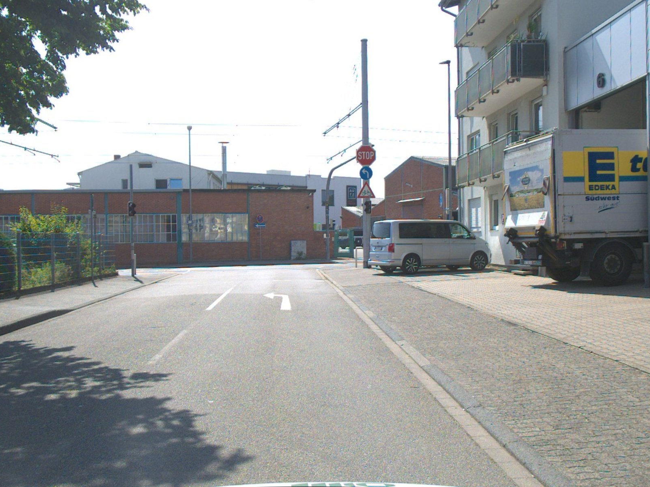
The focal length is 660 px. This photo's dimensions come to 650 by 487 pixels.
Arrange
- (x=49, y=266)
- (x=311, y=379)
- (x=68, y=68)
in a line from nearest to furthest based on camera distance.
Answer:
(x=311, y=379)
(x=68, y=68)
(x=49, y=266)

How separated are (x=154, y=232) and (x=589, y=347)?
138 feet

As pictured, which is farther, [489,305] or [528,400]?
[489,305]

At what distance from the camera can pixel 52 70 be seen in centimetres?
1020

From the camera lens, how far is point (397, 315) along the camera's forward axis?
1274cm

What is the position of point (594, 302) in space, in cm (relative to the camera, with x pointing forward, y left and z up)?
(1265, -514, -108)

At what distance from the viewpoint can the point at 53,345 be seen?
31.1ft

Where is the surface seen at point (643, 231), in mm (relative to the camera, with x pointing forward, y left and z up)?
(16080, -7699, 271)

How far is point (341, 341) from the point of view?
9794 millimetres

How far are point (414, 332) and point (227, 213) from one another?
128ft

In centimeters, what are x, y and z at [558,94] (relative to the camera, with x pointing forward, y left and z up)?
(2022, -713, 435)

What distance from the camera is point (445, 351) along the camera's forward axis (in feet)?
28.7

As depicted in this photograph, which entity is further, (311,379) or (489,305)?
(489,305)

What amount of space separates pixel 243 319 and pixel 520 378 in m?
6.34

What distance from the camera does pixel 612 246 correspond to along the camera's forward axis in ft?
52.3

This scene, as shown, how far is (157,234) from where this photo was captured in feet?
156

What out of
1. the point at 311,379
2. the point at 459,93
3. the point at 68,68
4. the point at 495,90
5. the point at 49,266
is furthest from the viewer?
the point at 459,93

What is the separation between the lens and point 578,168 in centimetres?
1577

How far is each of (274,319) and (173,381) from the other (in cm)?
521

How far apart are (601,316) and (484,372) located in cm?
434

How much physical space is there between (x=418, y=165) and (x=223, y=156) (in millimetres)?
24083

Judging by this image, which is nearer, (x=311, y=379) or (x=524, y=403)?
(x=524, y=403)

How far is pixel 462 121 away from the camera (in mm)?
30709
